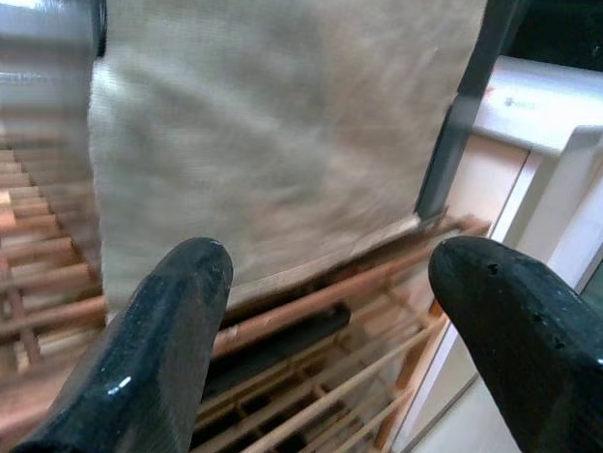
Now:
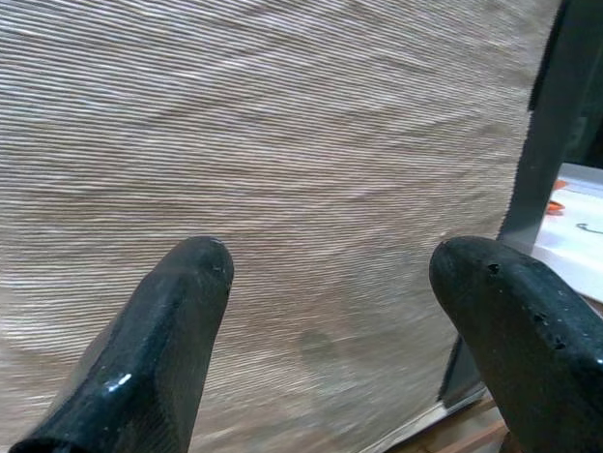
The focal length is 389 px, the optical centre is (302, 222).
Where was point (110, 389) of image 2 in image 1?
on the gripper
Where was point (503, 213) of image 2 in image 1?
[470, 48]
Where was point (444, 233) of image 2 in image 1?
[434, 54]
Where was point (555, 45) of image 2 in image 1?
out of view
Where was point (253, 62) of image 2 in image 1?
out of view
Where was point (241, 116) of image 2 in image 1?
out of view
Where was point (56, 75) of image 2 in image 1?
out of view
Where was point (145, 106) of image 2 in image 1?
out of view
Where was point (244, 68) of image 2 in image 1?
out of view
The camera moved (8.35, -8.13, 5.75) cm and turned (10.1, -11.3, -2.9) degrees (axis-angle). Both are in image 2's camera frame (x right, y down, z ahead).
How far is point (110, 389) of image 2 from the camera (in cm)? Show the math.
In image 1: it moves with the camera, so can't triangulate
Depth ≈ 5.2 cm
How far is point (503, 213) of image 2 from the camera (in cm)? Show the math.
In image 1: (470, 48)
Lens distortion: small
Corrected for the turn = (470, 48) rotated by (-10.1, 11.3, 2.9) degrees = (564, 122)
Shift in y = 122 − 213 = -91 px
Pixels from centre = 122 − 222 = -100 px
Depth = (focal length × move down − pixels from centre × move ahead) / shift = (389 × (-8.13) − (-100) × 5.75) / (-91) = (-3162.57 − (-575)) / (-91) = -2587.57 / (-91) = 28.4 cm
